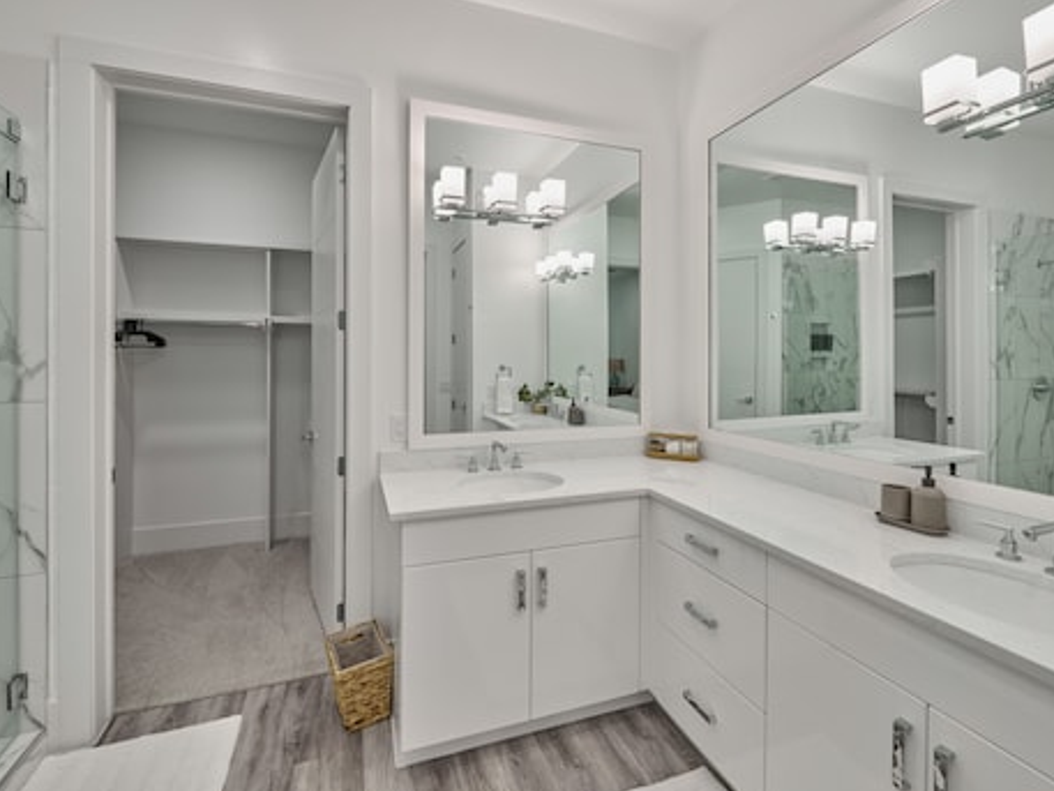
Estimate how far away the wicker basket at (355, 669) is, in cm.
186.2
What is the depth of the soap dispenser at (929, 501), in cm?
144.5
